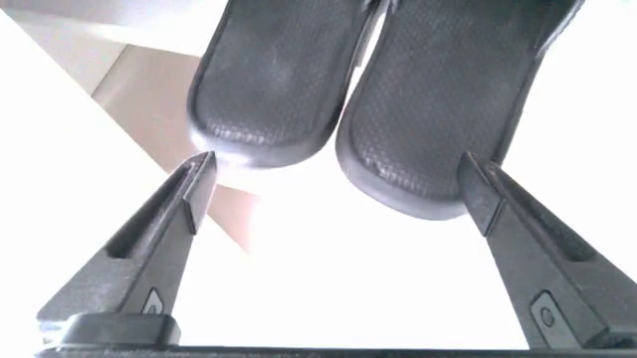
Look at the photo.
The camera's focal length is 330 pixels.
> Could you estimate how far the point at x=282, y=73 is from the camera? [meters] Reply in plain English.
The point at x=282, y=73 is at a depth of 0.171 m.
> What distance is the point at x=284, y=57 from the camera at? [meters] Reply in plain English.
The range from the camera to the point at x=284, y=57 is 0.174 m.
> For this image, determine the depth of the point at x=266, y=56. [meters] Reply in plain English.
From where the picture was taken, the point at x=266, y=56 is about 0.175 m away.
> Please estimate how far the point at x=234, y=35 lies from the point at x=282, y=73. [meters] Reply in plain English.
The point at x=234, y=35 and the point at x=282, y=73 sit about 0.039 m from each other.
> Where along the depth axis is the point at x=228, y=28, counting from the camera? [meters] Reply in plain English.
The range from the camera to the point at x=228, y=28 is 0.183 m.
> What's the depth to the point at x=234, y=35? [meters] Reply in plain English.
Relative to the camera, the point at x=234, y=35 sits at a depth of 0.181 m.
